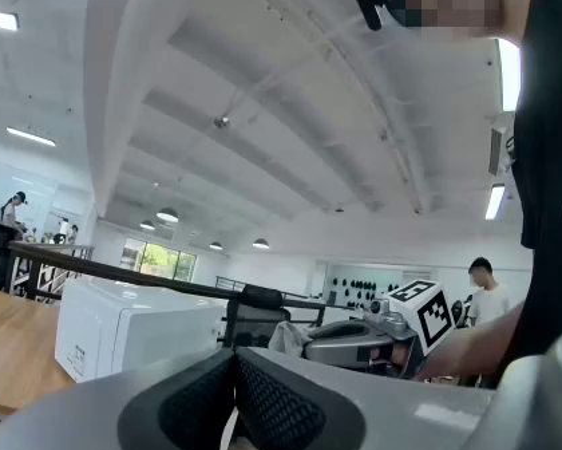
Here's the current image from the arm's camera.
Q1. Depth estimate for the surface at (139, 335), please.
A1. ~1.0 ft

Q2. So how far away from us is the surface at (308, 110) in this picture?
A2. ~9.8 ft

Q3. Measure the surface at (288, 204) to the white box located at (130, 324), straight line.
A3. ~19.5 ft

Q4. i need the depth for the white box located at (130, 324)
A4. ~1.0 ft

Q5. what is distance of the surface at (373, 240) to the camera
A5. ~18.2 ft

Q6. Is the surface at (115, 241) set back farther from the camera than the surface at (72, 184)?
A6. yes

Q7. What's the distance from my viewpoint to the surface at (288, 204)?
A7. ~20.2 ft

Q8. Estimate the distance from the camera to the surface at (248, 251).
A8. ~21.1 ft

